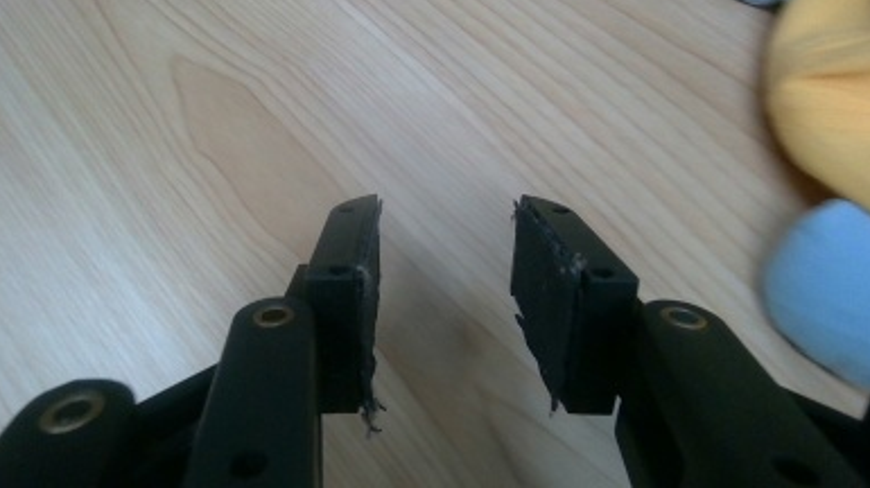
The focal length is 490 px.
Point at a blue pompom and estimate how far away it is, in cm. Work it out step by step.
Location: (823, 290)
Edges: (820, 206), (820, 364)
Span in pixels = 364 - 206 = 158 px
Real span ≈ 3.8 cm
Depth = focal length * real span / span in pixels = 490 * 3.8 / 158 = 11.8 cm
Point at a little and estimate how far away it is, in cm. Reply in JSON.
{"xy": [837, 114], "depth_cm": 12.7}
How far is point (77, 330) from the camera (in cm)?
11.4
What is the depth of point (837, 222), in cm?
11.5
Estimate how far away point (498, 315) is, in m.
0.12
